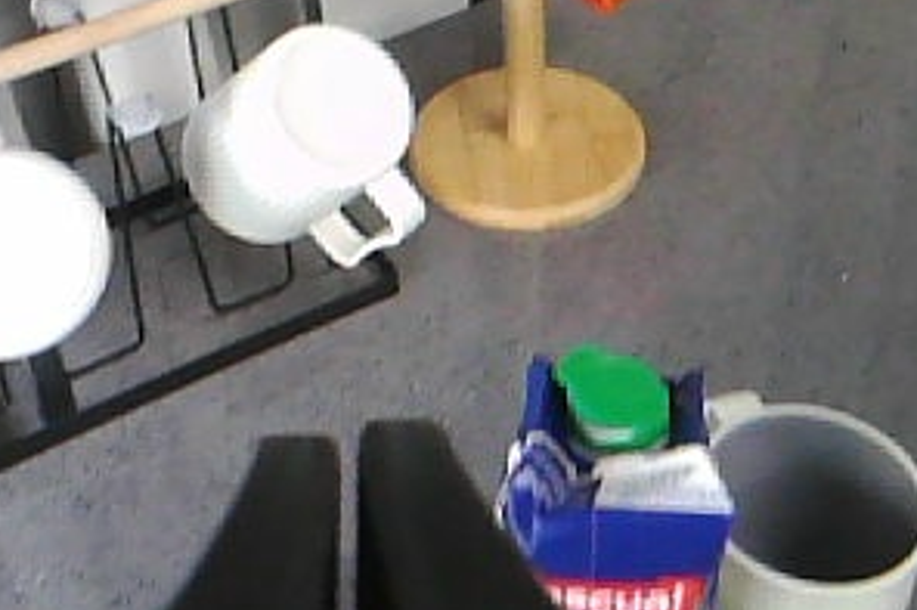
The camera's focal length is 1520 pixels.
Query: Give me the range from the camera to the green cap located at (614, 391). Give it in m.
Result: 0.466
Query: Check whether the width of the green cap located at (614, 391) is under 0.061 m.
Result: Yes.
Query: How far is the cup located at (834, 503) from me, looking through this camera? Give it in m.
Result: 0.586
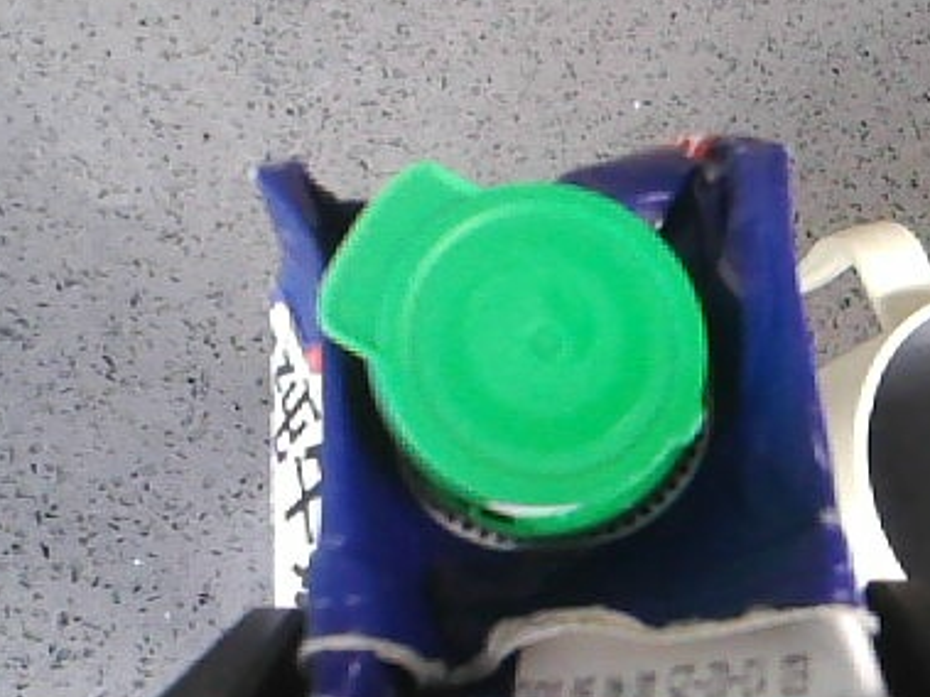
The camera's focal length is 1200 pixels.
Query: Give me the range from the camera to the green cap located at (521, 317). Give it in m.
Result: 0.102
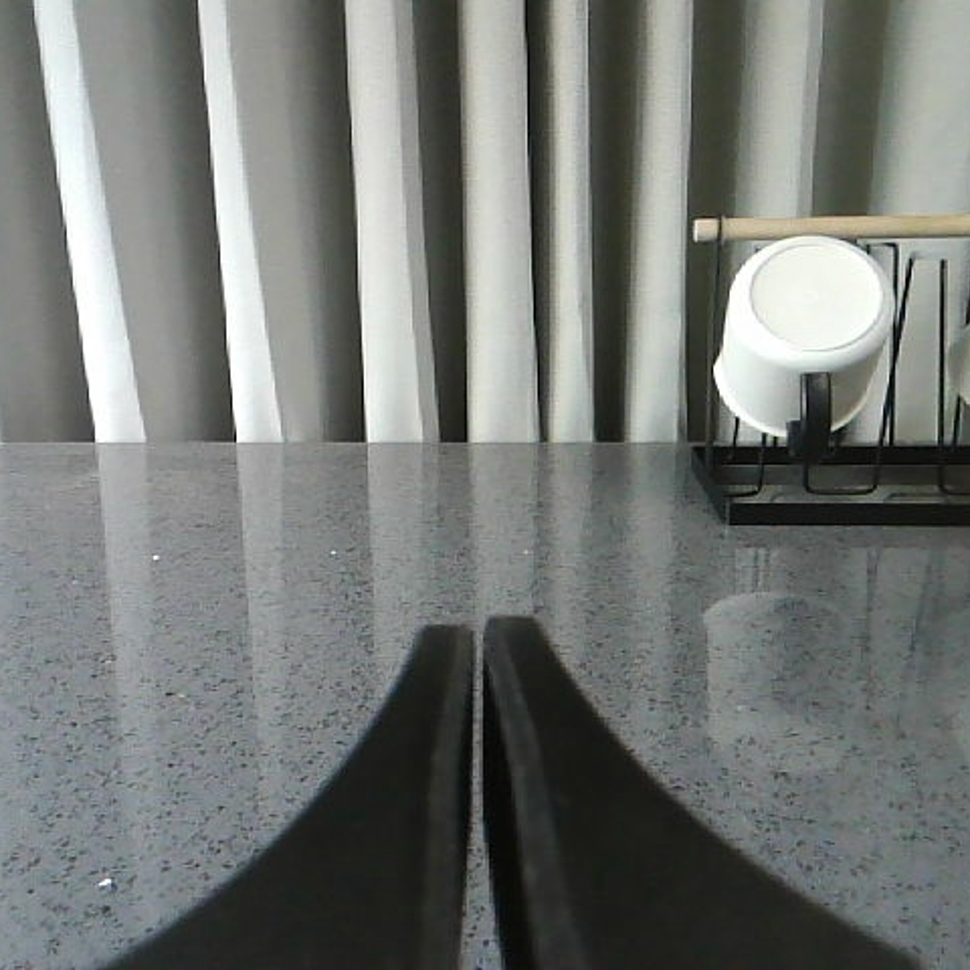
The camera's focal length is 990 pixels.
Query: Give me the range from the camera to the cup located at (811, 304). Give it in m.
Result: 0.548
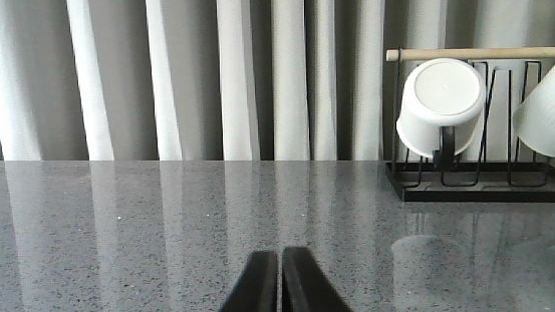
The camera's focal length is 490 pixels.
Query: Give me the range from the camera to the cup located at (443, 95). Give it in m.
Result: 0.546
